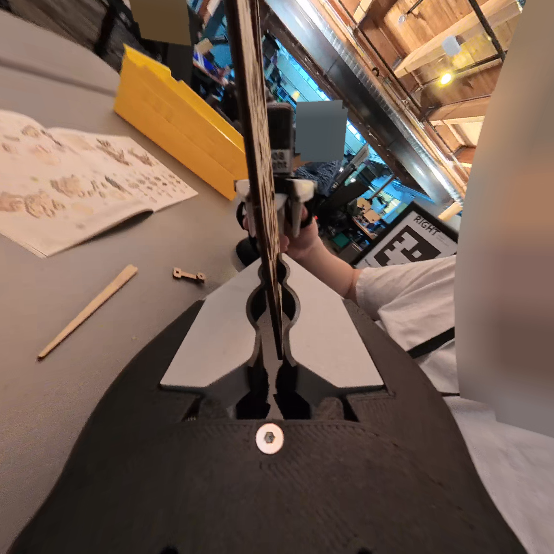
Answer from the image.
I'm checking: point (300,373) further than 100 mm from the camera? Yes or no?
No
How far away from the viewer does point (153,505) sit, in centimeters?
4.2 cm.
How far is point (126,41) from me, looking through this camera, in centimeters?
Roughly 339.9 cm.
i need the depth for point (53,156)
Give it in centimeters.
23.0 cm.
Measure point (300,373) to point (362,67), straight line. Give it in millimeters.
Close to 6352 mm.
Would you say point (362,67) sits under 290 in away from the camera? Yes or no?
Yes
